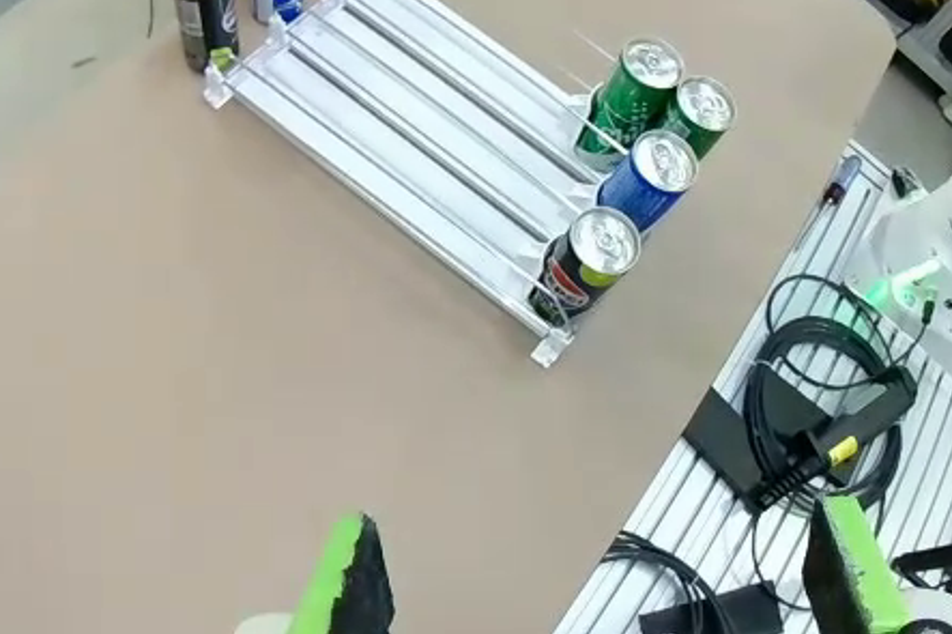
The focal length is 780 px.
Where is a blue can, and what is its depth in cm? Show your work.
Position in the image: (645, 185)
Opposite edges: (624, 159), (675, 198)
Size in the image = √((675 - 624)² + (198 - 159)²) = 64 px
Physical size ≈ 4.6 cm
Depth = focal length · physical size / size in the image = 780 · 4.6 / 64 = 56.1 cm
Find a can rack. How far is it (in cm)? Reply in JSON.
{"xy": [383, 84], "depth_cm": 66.9}
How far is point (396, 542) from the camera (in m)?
0.544
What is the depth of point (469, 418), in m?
0.593
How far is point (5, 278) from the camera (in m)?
0.518
